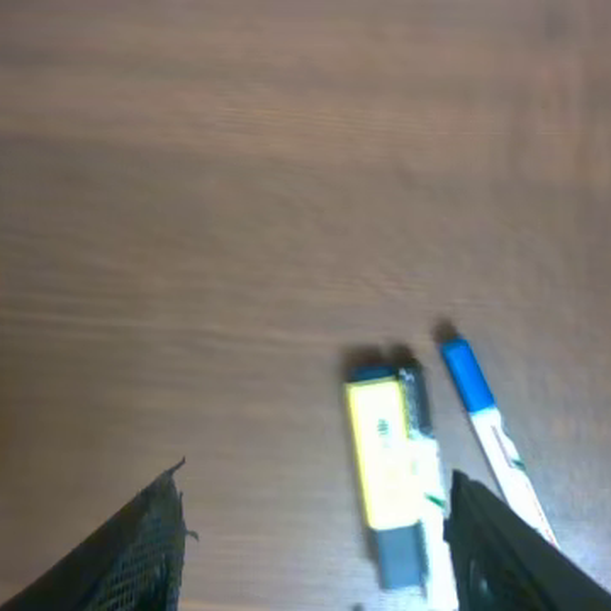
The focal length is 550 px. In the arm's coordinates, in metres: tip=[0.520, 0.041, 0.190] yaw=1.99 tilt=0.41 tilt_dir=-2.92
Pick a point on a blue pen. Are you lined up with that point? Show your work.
Blue pen: at (499, 448)
Going straight down, the gripper lands at: (289, 358)
Error right in the image ≈ 0.110 m
Error up in the image ≈ -0.046 m
Image right, in the arm's axes = (cos(yaw), sin(yaw)) = (cos(1.99), sin(1.99)) = (-0.407, 0.913)
Image up, in the arm's axes = (-sin(yaw), cos(yaw)) = (-0.913, -0.407)
Move = error right · image right + error up · image up = 0.110 · (-0.407, 0.913) + (-0.046) · (-0.913, -0.407) = (-0.003, 0.119) m
New position = tip + move = (0.520, 0.041) + (-0.003, 0.119) = (0.517, 0.160) m
Length of the move = √((-0.003)² + 0.119²) = 0.119 m
Lined up (within 0.02 m)? 0.119 ≥ 0.02, so no
